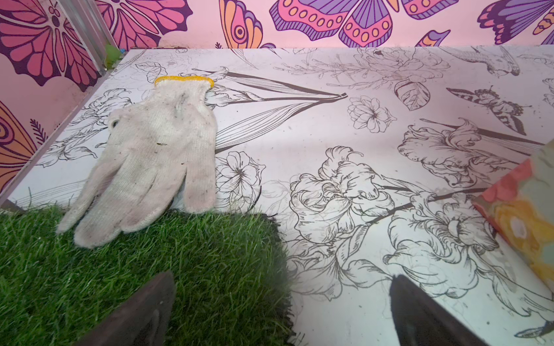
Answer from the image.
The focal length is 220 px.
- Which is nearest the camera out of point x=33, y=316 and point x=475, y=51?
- Point x=33, y=316.
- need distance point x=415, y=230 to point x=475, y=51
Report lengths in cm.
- 37.8 cm.
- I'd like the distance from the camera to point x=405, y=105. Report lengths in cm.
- 27.7 cm.
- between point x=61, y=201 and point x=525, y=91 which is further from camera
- Point x=525, y=91.
